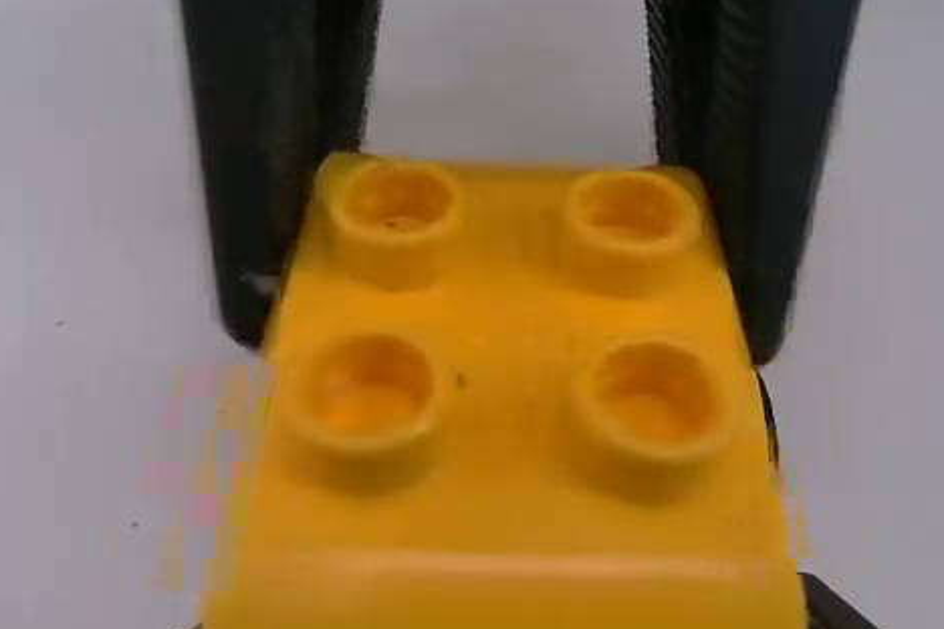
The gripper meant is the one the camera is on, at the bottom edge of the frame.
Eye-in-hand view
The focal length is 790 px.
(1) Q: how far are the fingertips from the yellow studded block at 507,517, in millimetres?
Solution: 57 millimetres
